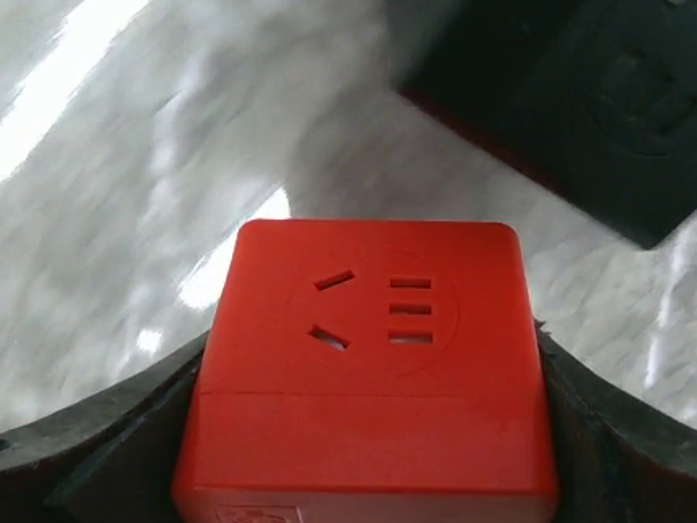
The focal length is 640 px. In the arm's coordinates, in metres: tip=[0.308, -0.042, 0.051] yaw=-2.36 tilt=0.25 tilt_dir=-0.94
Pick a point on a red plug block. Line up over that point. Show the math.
Red plug block: pixel (367, 470)
Where the gripper would land: (377, 337)
Error right in the image ≈ -0.001 m
Error up in the image ≈ 0.019 m (measured in the arm's xy plane; from this camera angle, the point appears below the landing spot)
Image right, in the arm's axes = (cos(yaw), sin(yaw)) = (cos(-2.36), sin(-2.36)) = (-0.710, -0.704)
Image up, in the arm's axes = (-sin(yaw), cos(yaw)) = (0.704, -0.710)
Move = error right * image right + error up * image up = -0.001 * (-0.710, -0.704) + 0.019 * (0.704, -0.710) = (0.014, -0.013) m
New position = tip + move = (0.308, -0.042) + (0.014, -0.013) = (0.322, -0.055) m
Distance to move = sqrt(0.014^2 + (-0.013)^2) = 0.019 m
Lined up already (within 0.02 m)? 0.019 < 0.02, so yes
